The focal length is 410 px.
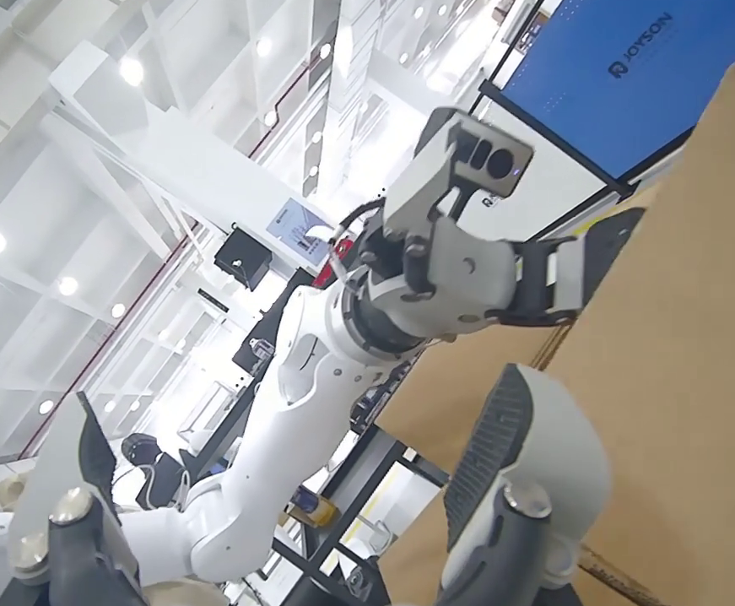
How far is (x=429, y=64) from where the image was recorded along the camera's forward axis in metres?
6.611

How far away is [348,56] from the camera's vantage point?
5925mm

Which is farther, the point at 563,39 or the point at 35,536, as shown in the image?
the point at 563,39

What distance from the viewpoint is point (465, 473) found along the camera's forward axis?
3.60 inches

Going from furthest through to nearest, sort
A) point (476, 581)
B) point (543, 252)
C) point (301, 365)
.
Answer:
1. point (301, 365)
2. point (543, 252)
3. point (476, 581)

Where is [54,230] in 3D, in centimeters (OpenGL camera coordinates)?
(-350.0, 81.4, -412.6)

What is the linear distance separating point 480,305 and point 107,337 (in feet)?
21.463

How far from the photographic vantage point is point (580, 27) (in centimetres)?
185.5

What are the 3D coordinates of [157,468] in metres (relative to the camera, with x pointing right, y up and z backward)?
(-0.807, -0.640, -1.398)

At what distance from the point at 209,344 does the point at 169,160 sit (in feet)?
8.360

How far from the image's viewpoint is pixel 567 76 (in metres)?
2.009

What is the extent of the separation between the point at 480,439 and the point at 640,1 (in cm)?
221.9

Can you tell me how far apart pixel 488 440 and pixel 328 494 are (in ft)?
3.516

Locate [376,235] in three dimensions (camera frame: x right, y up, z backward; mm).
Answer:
(3, 32, -213)

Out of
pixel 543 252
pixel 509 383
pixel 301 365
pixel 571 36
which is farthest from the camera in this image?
pixel 571 36

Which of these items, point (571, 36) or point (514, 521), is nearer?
point (514, 521)

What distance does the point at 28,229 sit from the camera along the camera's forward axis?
3.825 metres

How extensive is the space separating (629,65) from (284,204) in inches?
125.97

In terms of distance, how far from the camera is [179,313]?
5750 mm

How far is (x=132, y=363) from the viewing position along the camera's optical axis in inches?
217.32

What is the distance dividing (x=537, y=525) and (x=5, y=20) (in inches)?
193.07

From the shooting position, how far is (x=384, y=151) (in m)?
6.575

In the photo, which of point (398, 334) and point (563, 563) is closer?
point (563, 563)
